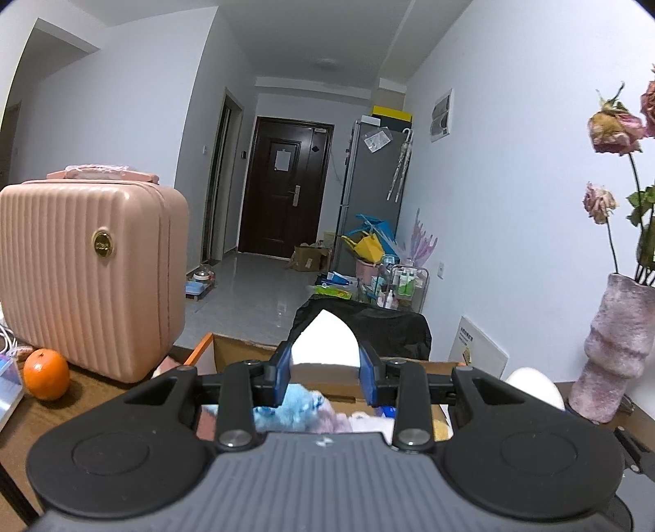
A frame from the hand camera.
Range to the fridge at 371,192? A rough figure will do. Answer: approximately 9 feet
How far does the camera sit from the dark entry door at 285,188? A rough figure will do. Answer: approximately 15 feet
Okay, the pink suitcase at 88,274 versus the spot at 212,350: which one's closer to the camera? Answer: the pink suitcase at 88,274
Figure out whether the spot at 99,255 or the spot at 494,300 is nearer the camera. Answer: the spot at 99,255
